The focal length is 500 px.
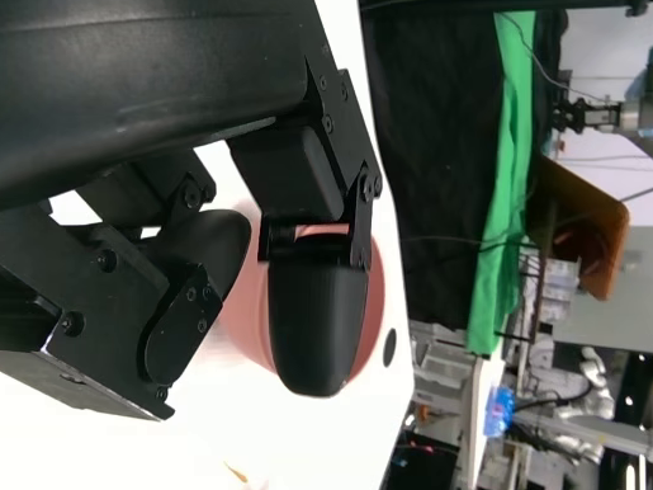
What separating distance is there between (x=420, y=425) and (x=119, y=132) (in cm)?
358.5

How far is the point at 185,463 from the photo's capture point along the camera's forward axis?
0.35m

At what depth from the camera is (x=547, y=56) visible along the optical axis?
1.12m

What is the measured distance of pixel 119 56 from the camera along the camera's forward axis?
6.4cm

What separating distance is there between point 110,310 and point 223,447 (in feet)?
1.10

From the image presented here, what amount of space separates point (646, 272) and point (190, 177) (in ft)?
5.75

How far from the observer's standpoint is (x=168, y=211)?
135mm

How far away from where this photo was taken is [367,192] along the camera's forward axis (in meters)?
0.13

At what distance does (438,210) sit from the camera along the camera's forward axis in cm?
101.4

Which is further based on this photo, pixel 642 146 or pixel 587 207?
pixel 642 146

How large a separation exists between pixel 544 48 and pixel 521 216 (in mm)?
367

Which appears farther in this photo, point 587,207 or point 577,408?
point 577,408

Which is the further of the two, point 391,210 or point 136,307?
point 391,210

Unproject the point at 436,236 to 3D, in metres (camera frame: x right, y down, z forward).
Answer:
(0.230, -0.018, 1.056)

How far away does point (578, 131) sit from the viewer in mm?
1256

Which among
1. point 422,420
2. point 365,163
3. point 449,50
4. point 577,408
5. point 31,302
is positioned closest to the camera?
point 31,302

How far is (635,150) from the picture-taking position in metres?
1.64

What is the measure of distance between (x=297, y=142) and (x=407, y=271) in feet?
3.45

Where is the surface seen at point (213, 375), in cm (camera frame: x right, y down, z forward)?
(-8.2, 9.4, 36.6)

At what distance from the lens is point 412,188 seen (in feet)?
3.28

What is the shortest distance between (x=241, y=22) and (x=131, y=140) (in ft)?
0.10

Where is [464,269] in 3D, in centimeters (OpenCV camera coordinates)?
(29.6, 5.3, 108.8)

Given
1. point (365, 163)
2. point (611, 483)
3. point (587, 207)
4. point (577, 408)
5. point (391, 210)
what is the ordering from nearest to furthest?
point (365, 163)
point (391, 210)
point (587, 207)
point (577, 408)
point (611, 483)
